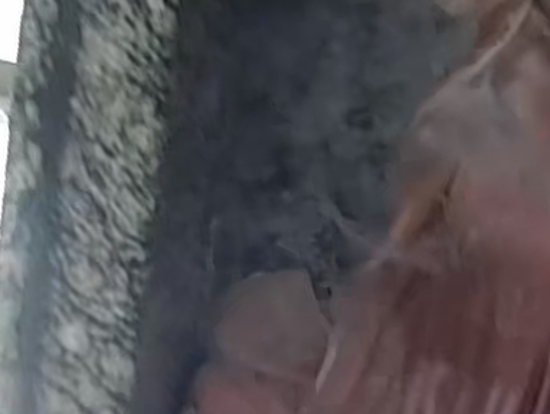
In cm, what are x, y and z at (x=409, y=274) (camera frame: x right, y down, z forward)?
(7.7, 3.8, 50.6)

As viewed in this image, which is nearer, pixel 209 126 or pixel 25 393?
pixel 25 393

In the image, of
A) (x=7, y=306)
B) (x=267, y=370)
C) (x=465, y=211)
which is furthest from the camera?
(x=267, y=370)

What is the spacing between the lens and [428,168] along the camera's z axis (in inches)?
19.47

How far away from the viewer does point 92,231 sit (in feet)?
1.274

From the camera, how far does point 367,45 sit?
1.716ft

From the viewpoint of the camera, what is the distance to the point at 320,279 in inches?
21.02

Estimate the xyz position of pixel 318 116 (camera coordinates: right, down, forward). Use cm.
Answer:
(2.6, -5.2, 53.0)

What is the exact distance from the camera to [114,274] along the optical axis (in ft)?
1.269

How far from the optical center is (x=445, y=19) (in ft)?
1.666

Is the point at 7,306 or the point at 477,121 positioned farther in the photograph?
the point at 477,121

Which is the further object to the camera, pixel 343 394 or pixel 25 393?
pixel 343 394

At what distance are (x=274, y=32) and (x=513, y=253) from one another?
188mm

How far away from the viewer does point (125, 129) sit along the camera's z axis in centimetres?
38.7

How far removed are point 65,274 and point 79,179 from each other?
4.0 centimetres

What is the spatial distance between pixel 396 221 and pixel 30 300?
19.9 centimetres

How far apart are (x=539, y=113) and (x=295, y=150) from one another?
0.471 ft

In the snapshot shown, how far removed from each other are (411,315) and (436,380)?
0.136 feet

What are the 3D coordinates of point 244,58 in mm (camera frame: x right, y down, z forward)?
(-16, -85, 534)

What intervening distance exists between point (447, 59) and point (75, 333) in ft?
0.832

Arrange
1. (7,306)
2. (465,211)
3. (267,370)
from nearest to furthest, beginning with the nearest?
(7,306) < (465,211) < (267,370)

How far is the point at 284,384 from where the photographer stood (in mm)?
522

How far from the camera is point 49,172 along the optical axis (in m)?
0.385
